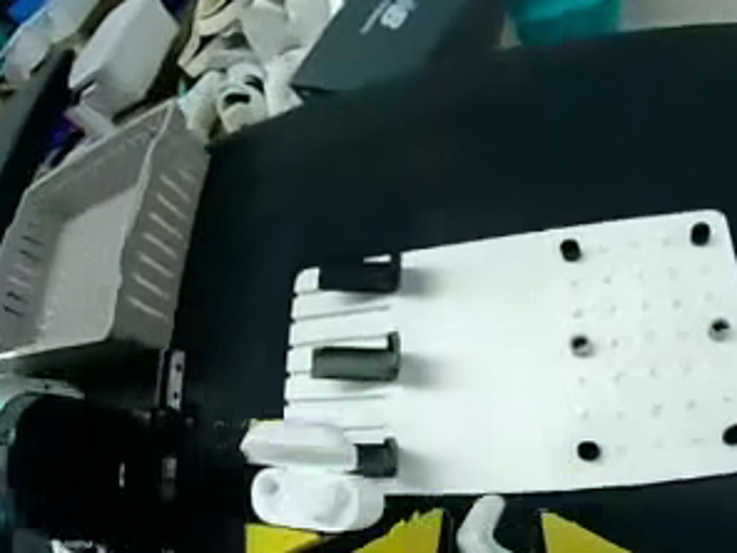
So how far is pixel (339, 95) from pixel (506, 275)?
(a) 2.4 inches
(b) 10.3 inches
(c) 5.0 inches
b
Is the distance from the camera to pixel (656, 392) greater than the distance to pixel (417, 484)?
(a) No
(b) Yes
a
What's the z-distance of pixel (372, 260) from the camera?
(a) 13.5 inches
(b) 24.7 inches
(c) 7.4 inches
a
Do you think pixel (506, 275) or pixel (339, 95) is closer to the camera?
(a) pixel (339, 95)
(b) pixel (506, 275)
b
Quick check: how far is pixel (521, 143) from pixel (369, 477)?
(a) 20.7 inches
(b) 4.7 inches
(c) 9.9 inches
c
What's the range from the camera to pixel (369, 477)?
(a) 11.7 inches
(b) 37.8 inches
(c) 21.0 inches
a
